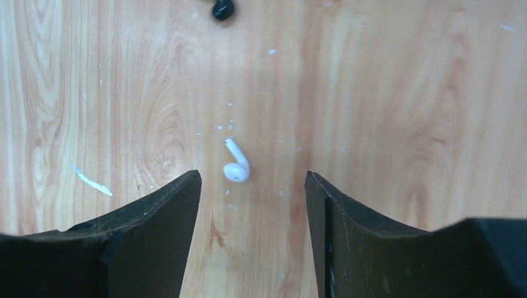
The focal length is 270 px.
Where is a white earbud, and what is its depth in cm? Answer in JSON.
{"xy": [237, 171], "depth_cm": 19.9}
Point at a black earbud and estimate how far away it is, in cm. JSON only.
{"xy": [227, 12], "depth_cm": 17.6}
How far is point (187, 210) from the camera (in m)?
0.13
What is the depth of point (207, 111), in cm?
19.2
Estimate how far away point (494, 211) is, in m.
0.21
